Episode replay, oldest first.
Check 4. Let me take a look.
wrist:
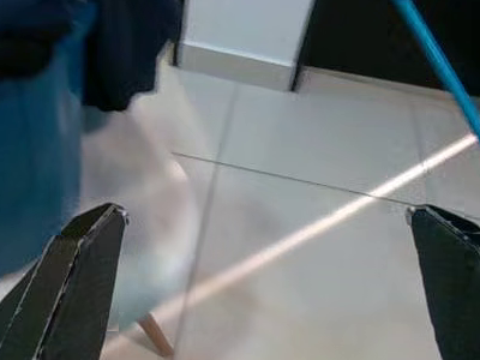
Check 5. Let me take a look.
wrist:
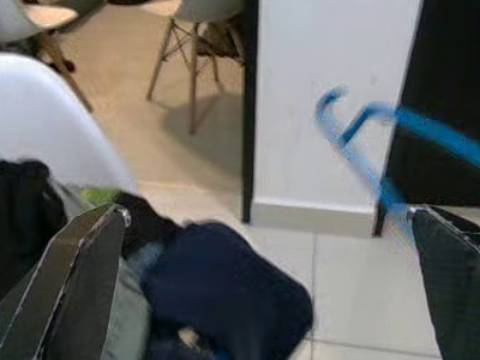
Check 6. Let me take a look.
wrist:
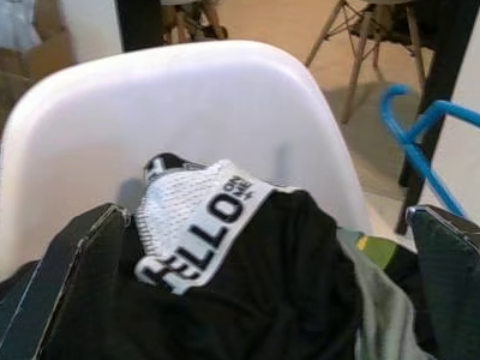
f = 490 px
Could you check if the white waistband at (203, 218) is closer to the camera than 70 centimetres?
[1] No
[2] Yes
[2]
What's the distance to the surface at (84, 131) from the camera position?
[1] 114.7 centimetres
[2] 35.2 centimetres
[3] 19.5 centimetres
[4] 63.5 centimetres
[2]
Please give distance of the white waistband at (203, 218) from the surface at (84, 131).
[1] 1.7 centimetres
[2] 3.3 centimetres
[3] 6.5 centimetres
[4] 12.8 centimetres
[4]
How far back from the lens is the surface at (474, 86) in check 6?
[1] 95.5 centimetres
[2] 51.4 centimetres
[1]
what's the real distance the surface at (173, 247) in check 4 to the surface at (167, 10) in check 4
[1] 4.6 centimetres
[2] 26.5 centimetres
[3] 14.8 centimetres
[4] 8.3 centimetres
[2]
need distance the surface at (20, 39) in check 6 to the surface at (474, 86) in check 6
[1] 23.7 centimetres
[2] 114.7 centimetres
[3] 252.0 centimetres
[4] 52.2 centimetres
[2]
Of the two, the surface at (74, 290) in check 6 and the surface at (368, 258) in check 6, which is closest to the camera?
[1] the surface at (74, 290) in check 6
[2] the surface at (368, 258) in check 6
[1]
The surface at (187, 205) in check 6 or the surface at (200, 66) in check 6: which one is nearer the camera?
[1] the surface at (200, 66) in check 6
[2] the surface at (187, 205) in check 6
[2]
